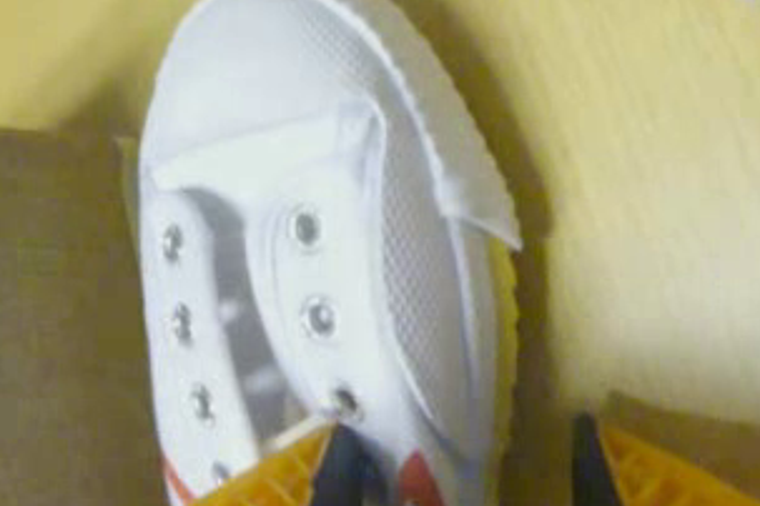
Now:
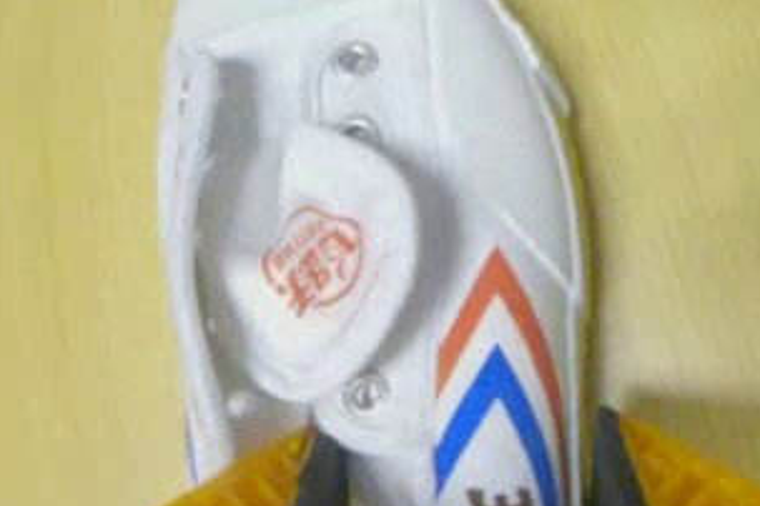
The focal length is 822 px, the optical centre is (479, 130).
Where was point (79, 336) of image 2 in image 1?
[578, 232]
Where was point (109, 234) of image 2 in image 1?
[593, 83]
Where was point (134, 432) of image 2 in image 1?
[698, 351]
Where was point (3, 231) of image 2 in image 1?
hidden
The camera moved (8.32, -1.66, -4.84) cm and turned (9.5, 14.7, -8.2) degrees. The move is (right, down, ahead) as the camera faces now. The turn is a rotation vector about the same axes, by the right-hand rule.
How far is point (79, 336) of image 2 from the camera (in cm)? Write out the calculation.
Match in image 1: (578, 232)
Lens distortion: too large to triangulate
Estimated depth ≈ 20.0 cm
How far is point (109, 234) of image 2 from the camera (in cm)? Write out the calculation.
Match in image 1: (593, 83)
Lens distortion: too large to triangulate
Estimated depth ≈ 21.2 cm
